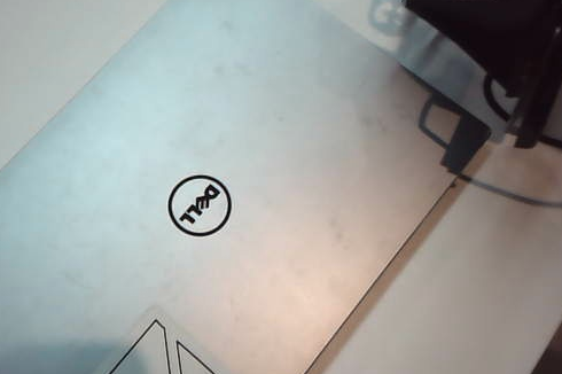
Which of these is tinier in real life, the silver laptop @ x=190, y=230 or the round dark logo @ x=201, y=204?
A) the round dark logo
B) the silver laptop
A)
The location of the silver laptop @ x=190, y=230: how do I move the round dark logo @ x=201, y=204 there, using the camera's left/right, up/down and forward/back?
Left by 6 mm; down by 16 mm; back by 4 mm
